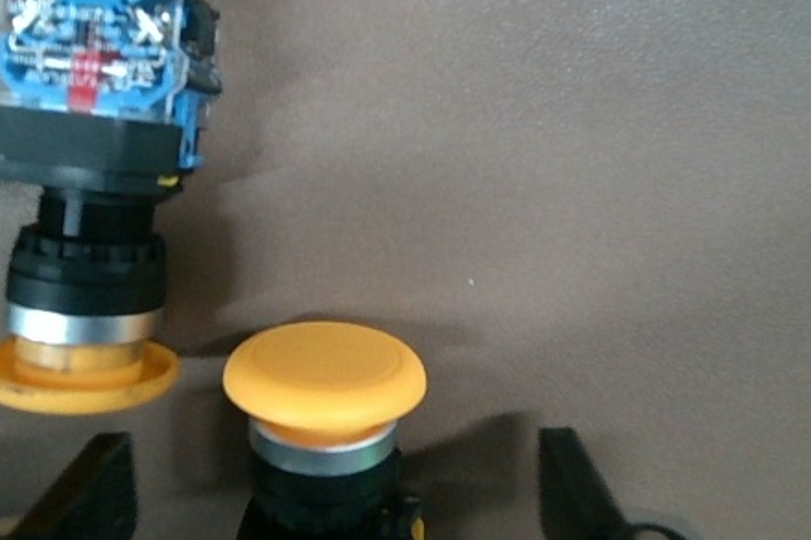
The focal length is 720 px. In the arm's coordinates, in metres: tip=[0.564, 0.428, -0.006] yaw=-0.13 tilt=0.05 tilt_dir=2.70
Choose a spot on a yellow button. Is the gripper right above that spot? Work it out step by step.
Yellow button: at (321, 428)
Going straight down, the gripper lands at: (337, 445)
Gap right in the image ≈ 0.001 m
Gap up in the image ≈ 0.018 m
Image right, in the arm's axes = (cos(yaw), sin(yaw)) = (cos(-0.13), sin(-0.13)) = (0.992, -0.130)
Image up, in the arm's axes = (-sin(yaw), cos(yaw)) = (0.130, 0.992)
Move = gap right × image right + gap up × image up = 0.001 × (0.992, -0.130) + 0.018 × (0.130, 0.992) = (0.003, 0.018) m
Target = tip + move = (0.564, 0.428) + (0.003, 0.018) = (0.567, 0.446) m
Length of the move = √(0.003² + 0.018²) = 0.018 m
Lined up (within 0.02 m)? 0.018 < 0.02, so yes
